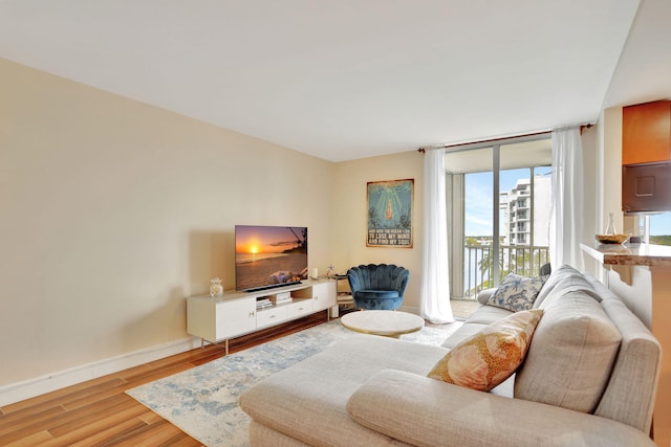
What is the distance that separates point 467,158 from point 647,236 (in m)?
2.33

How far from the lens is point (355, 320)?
9.63ft

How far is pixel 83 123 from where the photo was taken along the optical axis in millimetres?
2807

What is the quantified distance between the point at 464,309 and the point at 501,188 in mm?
1815

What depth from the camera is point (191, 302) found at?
136 inches

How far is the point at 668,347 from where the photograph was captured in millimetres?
1299

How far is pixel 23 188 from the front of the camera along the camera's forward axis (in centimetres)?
249

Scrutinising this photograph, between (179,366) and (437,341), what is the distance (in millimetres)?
2636

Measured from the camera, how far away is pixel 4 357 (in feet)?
7.84

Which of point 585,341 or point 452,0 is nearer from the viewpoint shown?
point 585,341

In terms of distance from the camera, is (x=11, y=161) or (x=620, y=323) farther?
(x=11, y=161)

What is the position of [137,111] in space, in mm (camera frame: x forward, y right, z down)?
(3154, -1822, -1034)

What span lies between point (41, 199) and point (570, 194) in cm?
504

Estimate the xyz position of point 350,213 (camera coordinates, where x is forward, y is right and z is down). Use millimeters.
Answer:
(5586, 248, -171)

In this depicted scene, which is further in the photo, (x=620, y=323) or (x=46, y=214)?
(x=46, y=214)

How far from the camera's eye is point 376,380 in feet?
4.53

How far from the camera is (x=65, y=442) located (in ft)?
6.47

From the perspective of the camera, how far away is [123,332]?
3021 mm

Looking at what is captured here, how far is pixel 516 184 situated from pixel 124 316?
472 cm

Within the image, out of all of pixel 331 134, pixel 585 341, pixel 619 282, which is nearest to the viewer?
pixel 585 341

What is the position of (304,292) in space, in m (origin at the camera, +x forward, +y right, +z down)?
(4.52, -0.41, 0.91)

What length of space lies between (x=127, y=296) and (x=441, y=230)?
3.76m

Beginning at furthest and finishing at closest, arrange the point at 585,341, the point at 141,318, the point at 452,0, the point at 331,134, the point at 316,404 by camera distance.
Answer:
the point at 331,134, the point at 141,318, the point at 452,0, the point at 316,404, the point at 585,341
